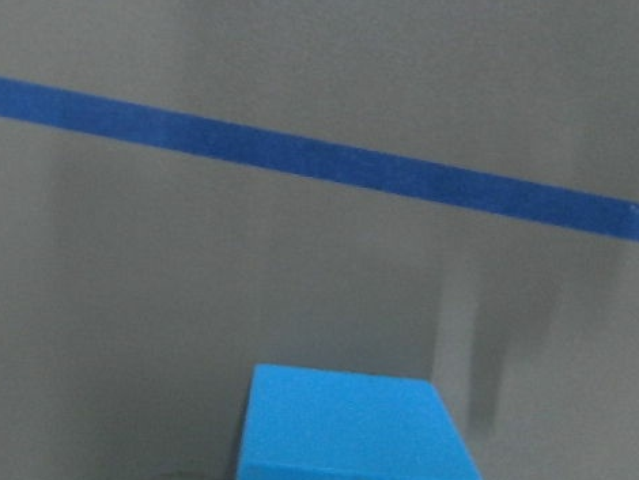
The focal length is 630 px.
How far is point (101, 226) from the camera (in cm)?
16.7
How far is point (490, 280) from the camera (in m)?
0.17
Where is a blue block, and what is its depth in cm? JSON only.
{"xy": [332, 439], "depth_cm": 13.6}
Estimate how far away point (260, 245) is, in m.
0.17
